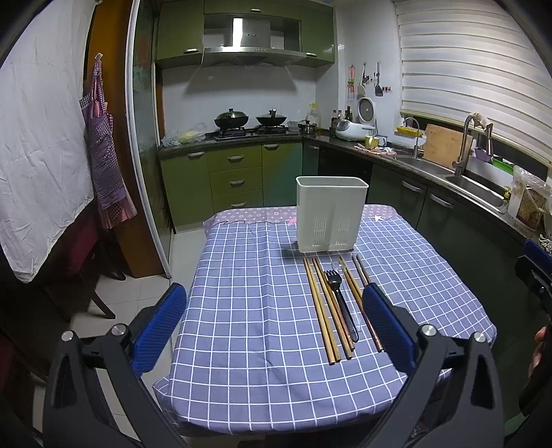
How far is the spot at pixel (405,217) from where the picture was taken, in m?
Around 0.976 m.

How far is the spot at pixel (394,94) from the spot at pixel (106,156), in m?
Just about 2.104 m.

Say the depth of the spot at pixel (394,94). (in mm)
1311 mm, roughly.

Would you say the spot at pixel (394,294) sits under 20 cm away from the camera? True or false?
False.

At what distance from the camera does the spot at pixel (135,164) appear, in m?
Close to 0.963 m.

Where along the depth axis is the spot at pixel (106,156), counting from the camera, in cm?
It's about 82.5 cm away.

